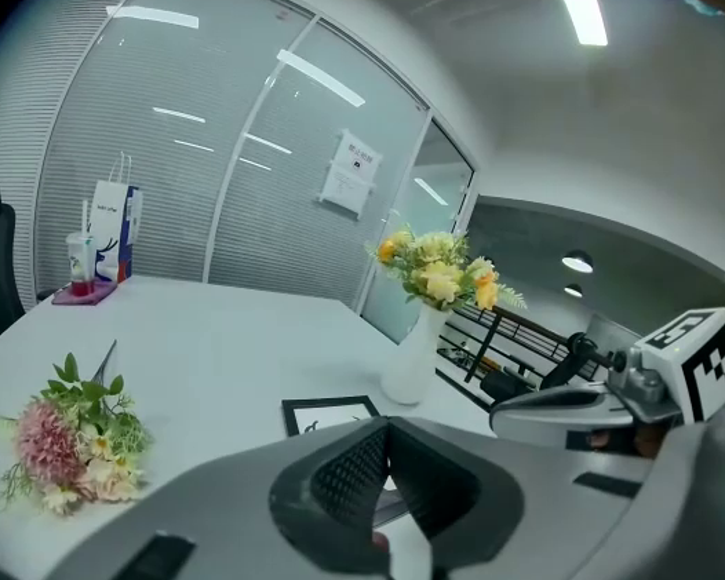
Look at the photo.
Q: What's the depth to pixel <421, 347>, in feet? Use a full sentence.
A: The z-distance from the camera to pixel <421, 347> is 1.2ft.
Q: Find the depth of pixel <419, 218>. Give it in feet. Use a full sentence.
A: The camera sees pixel <419, 218> at a depth of 6.0ft.
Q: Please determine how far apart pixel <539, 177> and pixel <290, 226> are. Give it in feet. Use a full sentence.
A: The distance of pixel <539, 177> from pixel <290, 226> is about 7.9ft.
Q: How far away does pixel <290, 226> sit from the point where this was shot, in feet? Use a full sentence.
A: In this image, the depth of pixel <290, 226> is roughly 4.1ft.
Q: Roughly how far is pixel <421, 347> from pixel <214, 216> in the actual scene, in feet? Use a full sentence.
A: The actual distance between pixel <421, 347> and pixel <214, 216> is close to 4.0ft.
